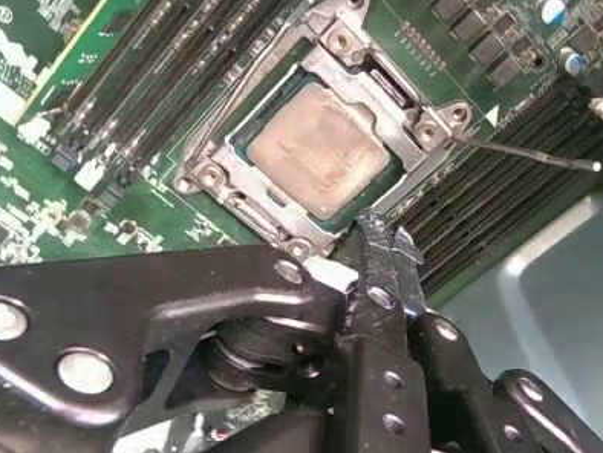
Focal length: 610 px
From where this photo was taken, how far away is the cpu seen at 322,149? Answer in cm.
22.6 cm from the camera.
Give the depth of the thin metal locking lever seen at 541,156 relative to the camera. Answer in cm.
It's about 22.9 cm away.
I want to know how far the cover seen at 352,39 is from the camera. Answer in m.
0.208 m from the camera.
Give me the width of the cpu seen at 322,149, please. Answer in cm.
4.3 cm or so.
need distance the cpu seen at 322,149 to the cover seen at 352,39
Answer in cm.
Roughly 4.0 cm in a straight line.
